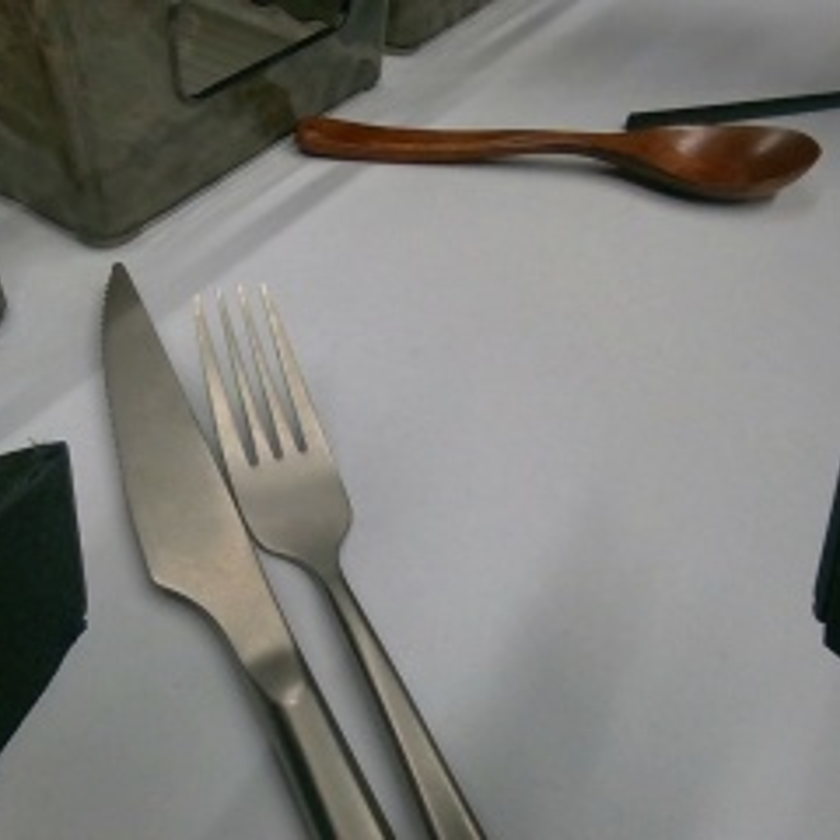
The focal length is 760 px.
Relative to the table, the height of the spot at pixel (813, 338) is zero centimetres.
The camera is fourteen centimetres above the table.
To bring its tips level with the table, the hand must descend five centimetres.
